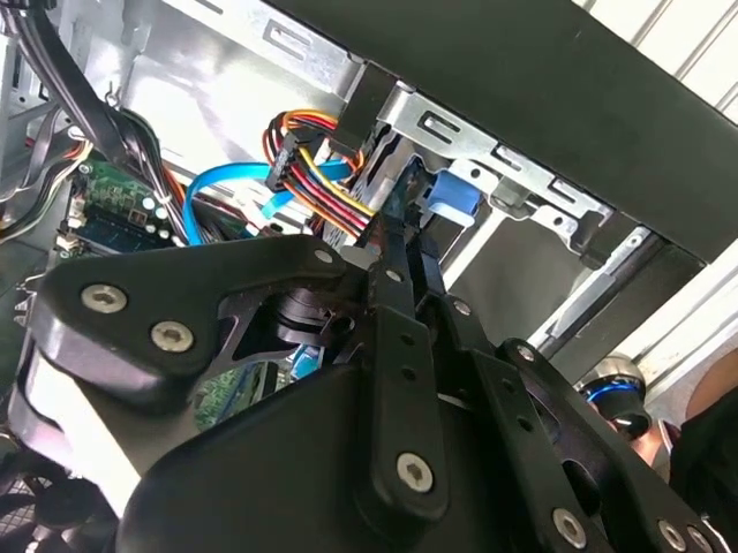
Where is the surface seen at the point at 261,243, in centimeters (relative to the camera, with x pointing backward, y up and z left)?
(-10.2, 0.7, 2.4)

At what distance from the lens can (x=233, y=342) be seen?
9.5cm

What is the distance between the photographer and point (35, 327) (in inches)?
2.59

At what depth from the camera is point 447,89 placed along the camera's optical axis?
12.1 centimetres

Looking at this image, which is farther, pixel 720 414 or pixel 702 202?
pixel 720 414

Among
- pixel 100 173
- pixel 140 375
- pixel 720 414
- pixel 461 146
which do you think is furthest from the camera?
pixel 720 414

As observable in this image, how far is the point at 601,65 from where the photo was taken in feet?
0.387

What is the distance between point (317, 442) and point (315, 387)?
0.037 feet

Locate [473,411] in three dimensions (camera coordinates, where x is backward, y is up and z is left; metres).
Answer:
(-0.091, -0.028, -0.021)

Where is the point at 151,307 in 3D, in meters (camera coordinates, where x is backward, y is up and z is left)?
(-0.072, -0.005, 0.034)

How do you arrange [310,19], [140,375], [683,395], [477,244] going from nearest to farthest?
[140,375]
[310,19]
[477,244]
[683,395]

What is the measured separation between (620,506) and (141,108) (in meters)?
0.319

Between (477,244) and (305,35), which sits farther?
(477,244)

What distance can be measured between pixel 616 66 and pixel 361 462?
0.117 meters

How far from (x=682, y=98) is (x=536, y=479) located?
0.113 metres

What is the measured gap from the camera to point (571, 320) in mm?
170

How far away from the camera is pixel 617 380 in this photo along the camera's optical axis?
406 millimetres

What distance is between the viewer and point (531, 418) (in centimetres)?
8.6

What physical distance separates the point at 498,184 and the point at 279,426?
0.398 ft

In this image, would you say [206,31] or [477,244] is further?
[206,31]

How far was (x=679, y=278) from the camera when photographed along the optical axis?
155 mm

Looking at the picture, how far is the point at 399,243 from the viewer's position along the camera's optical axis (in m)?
0.136

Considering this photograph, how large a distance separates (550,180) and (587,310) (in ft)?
0.180
